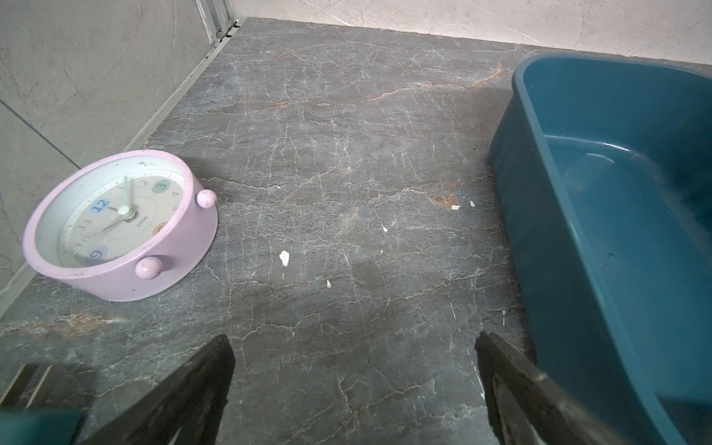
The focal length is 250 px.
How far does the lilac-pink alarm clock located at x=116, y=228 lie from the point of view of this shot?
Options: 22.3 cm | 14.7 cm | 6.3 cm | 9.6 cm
14.7 cm
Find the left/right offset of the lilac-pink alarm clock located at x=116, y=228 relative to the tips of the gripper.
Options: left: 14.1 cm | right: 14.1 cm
left: 14.1 cm
